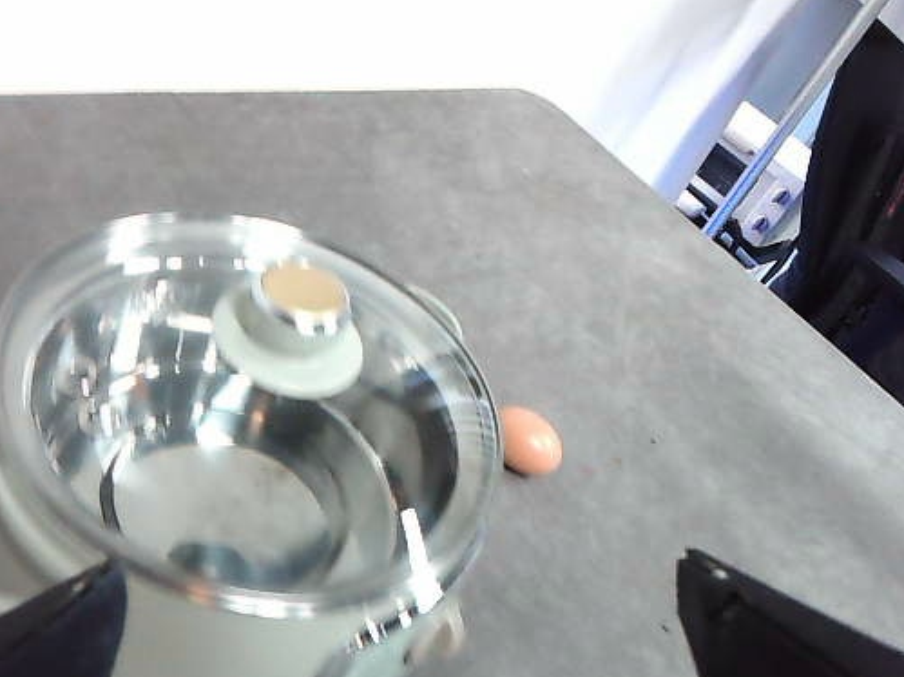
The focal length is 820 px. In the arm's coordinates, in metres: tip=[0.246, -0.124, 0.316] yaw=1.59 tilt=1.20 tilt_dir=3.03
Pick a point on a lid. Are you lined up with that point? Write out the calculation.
Lid: pixel (336, 467)
Where the gripper would land if it went straight down: below the image
Gap right in the image ≈ 0.040 m
Gap up in the image ≈ 0.264 m
Image right, in the arm's axes = (cos(yaw), sin(yaw)) = (cos(1.59), sin(1.59)) = (-0.019, 1.000)
Image up, in the arm's axes = (-sin(yaw), cos(yaw)) = (-1.000, -0.019)
Move = gap right × image right + gap up × image up = 0.040 × (-0.019, 1.000) + 0.264 × (-1.000, -0.019) = (-0.265, 0.035) m
New position = tip + move = (0.246, -0.124) + (-0.265, 0.035) = (-0.019, -0.089) m
Length of the move = √((-0.265)² + 0.035²) = 0.267 m
Lined up (within 0.02 m)? 0.267 ≥ 0.02, so no
